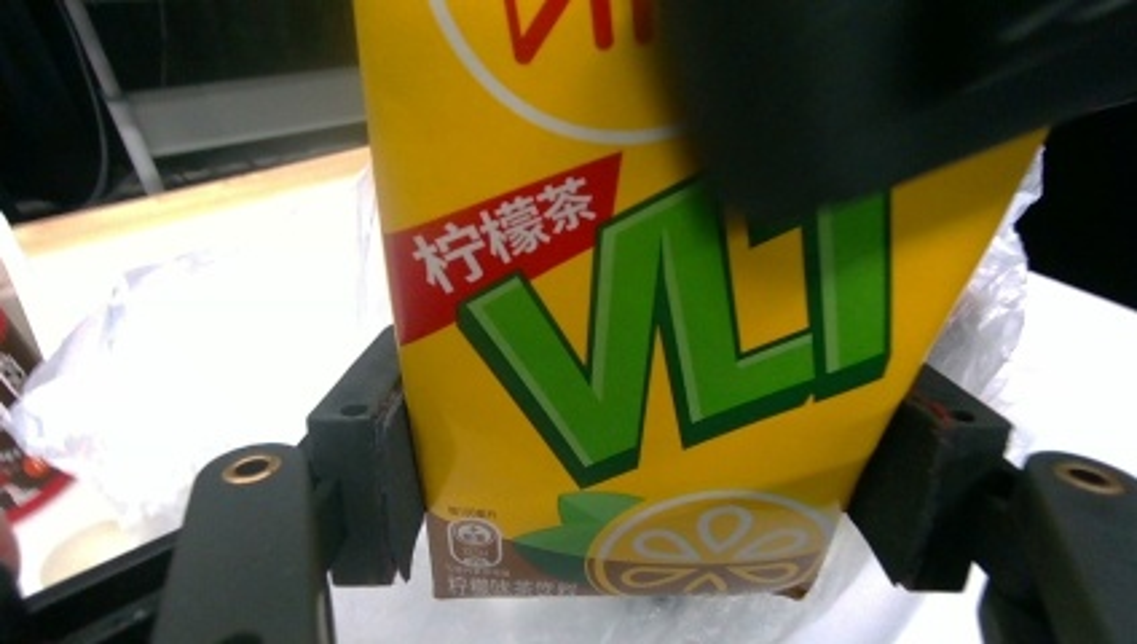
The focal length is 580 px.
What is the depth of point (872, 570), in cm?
20.5
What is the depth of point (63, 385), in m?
0.104
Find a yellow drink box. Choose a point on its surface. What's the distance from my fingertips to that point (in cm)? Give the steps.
Where the fingertips would meet: at (619, 361), depth: about 11.4 cm
Yellow drink box: at (661, 355), depth: about 6.6 cm
Ahead = object depth - fingertip depth = 6.6 - 11.4 = -4.8 cm
Right of the fingertips: about 0.1 cm
Down from the fingertips: about -0.4 cm
Total distance = sqrt(ahead^2 + right^2 + down^2) = sqrt((-4.8)^2 + 0.1^2 + (-0.4)^2) = 4.8 cm
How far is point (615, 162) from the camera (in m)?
0.054
